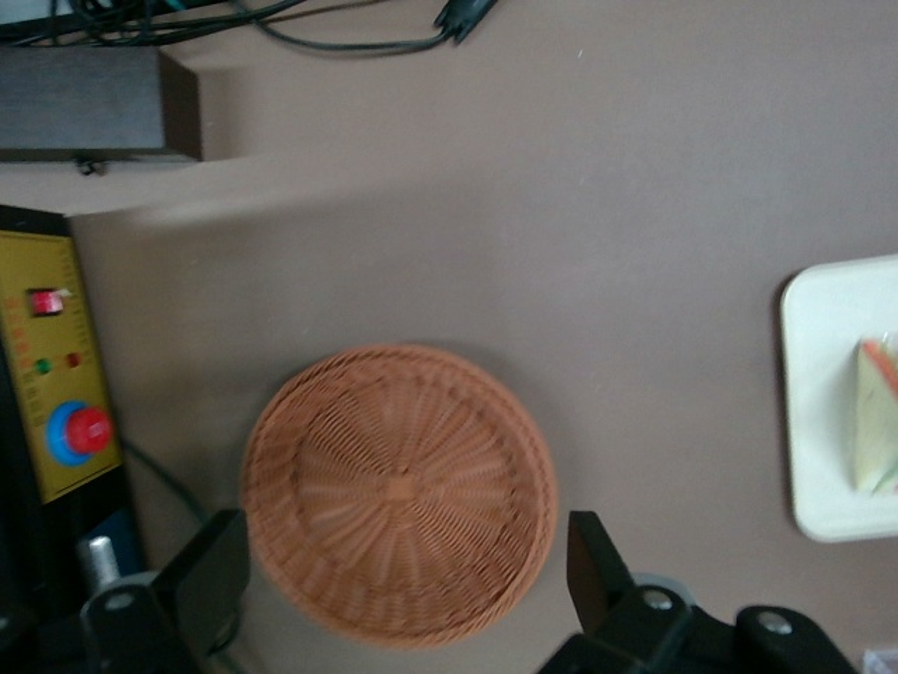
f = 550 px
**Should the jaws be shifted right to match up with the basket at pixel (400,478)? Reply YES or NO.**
NO

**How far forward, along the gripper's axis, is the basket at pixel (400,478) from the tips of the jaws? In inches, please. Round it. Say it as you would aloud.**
fourteen inches

